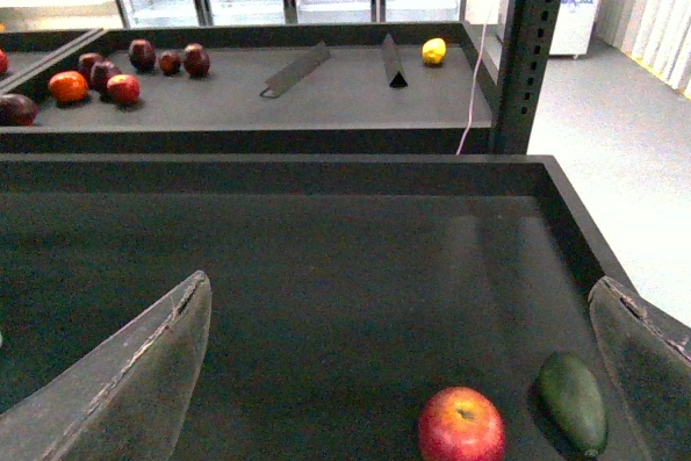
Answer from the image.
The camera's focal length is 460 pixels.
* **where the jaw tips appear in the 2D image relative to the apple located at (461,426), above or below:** above
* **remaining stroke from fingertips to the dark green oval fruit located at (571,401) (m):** 0.210
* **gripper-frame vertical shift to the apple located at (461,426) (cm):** down by 31.9
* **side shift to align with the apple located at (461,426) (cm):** right by 8.0
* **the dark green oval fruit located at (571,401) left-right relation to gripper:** right
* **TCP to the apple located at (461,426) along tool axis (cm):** 17.2
